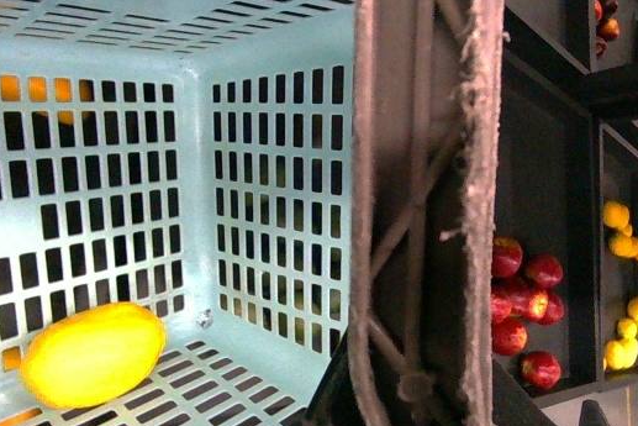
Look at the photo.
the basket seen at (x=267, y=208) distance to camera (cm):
32.7
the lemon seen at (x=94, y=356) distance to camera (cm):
28.7
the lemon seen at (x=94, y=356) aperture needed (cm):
5.6
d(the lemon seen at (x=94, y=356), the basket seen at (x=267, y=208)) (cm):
13.5
